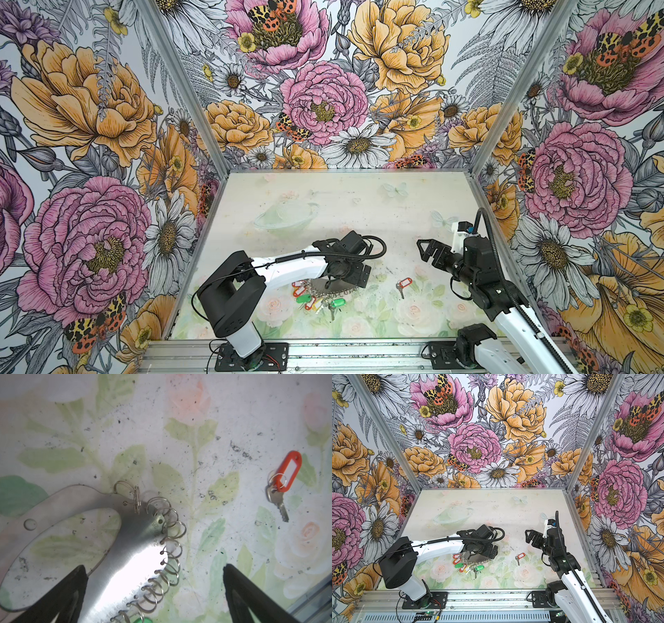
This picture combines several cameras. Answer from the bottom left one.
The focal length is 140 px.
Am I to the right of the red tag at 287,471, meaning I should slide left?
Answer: No.
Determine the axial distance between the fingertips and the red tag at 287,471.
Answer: 0.090 metres.
